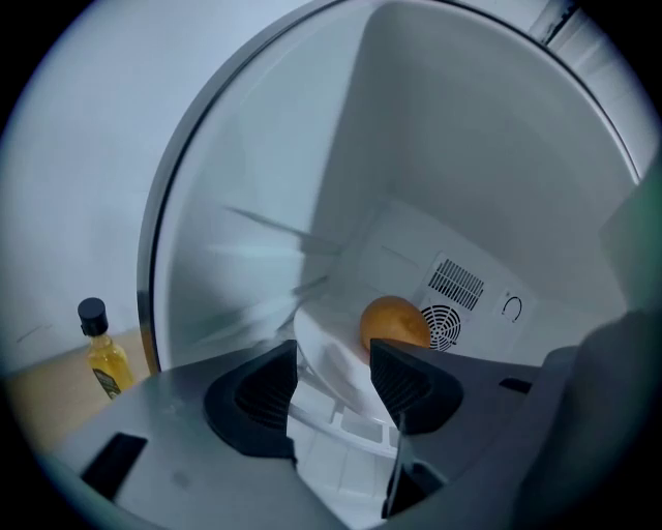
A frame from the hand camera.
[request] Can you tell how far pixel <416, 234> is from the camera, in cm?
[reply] approximately 19.7 cm
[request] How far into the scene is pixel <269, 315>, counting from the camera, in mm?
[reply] approximately 96 mm
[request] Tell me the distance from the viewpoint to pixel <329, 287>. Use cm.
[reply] approximately 21.8 cm
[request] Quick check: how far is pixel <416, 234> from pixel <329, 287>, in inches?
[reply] approximately 5.5 in
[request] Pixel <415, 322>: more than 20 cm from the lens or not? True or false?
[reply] false
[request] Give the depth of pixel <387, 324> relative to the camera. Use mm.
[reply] approximately 116 mm
